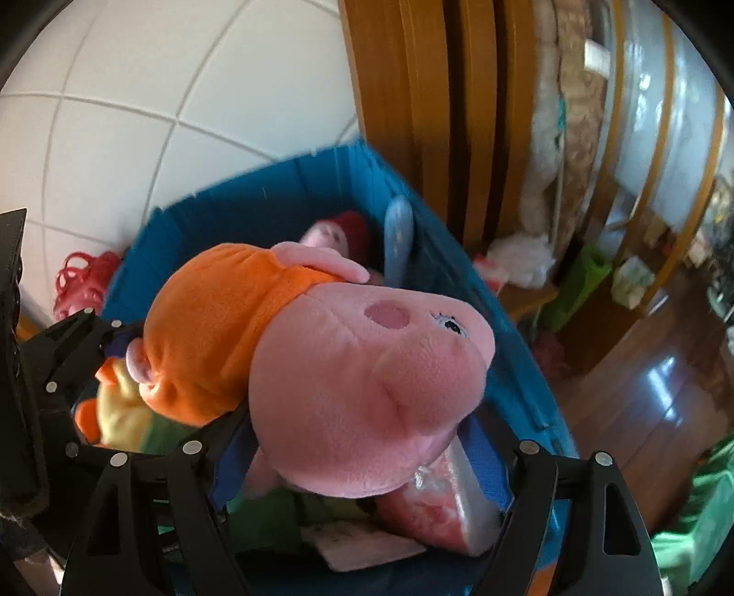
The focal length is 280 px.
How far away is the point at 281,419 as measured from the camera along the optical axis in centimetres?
8.9

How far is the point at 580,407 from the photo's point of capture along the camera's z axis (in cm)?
102.9

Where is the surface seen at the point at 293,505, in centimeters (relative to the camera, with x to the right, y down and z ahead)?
(-5.7, 16.3, 19.3)

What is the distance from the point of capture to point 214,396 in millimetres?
115

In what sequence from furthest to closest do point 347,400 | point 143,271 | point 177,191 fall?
point 177,191 → point 143,271 → point 347,400

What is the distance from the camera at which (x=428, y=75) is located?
439mm

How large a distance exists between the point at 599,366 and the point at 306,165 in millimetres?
1618

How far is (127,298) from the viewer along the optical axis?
0.285m

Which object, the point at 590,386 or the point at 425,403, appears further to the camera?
the point at 590,386

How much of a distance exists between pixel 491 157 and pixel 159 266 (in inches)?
31.66

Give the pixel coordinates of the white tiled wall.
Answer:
(137, 101)

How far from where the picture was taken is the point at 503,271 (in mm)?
787

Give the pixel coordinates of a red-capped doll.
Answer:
[339, 234]

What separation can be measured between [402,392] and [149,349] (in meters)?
0.130

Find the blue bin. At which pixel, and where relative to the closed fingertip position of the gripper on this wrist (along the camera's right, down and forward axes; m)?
(275,202), offset (-0.157, -0.236, 0.344)

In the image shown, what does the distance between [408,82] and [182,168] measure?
0.589 m

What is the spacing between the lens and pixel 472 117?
0.529 m

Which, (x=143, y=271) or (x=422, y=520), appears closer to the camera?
(x=422, y=520)

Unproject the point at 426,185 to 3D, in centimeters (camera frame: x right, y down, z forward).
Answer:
(16.8, -32.8, 67.4)

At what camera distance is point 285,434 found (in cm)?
8.8
